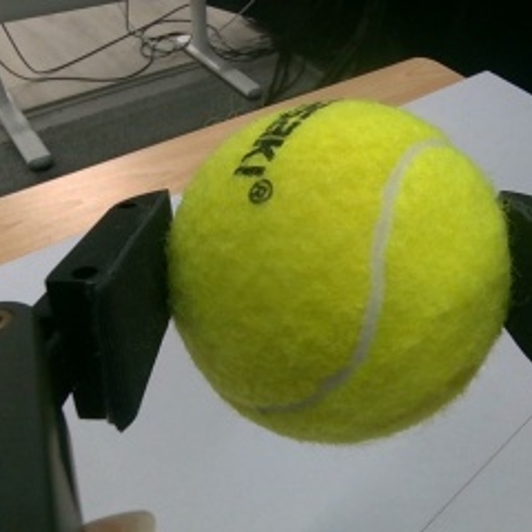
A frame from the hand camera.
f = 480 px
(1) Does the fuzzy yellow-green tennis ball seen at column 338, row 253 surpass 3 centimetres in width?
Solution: Yes.
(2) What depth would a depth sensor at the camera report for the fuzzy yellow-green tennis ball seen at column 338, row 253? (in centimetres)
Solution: 7.8
